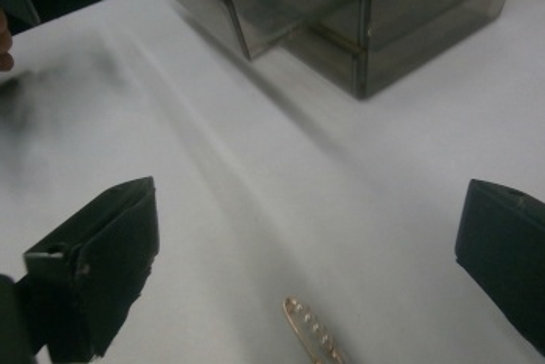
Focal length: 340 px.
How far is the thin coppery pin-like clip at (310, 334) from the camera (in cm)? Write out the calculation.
Real size ≈ 1.1 cm
Opposite edges: (301, 340), (323, 326)
Apparent size = √((323 - 301)² + (340 - 326)²) = 26 px
Distance from the camera = focal length × real size / apparent size = 340 × 1.1 / 26 = 14.4 cm
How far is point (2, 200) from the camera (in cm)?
22.8
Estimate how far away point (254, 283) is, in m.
0.164
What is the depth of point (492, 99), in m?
0.209
